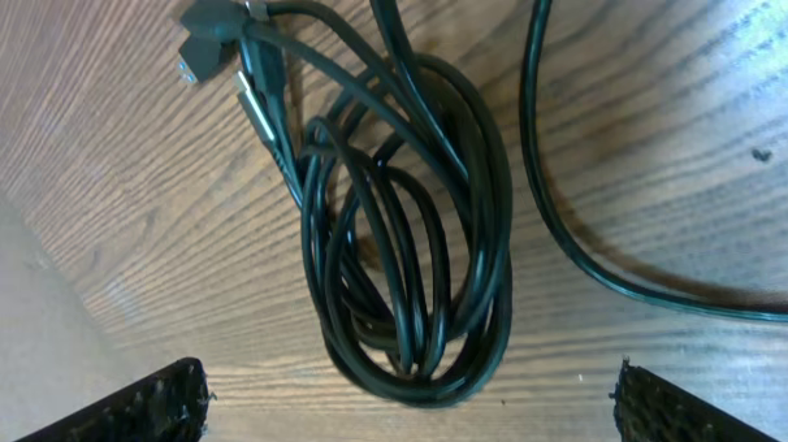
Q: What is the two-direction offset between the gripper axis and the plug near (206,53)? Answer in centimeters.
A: 9.0 to the left, then 6.3 up
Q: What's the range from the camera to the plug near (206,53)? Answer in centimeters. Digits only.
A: 18.1
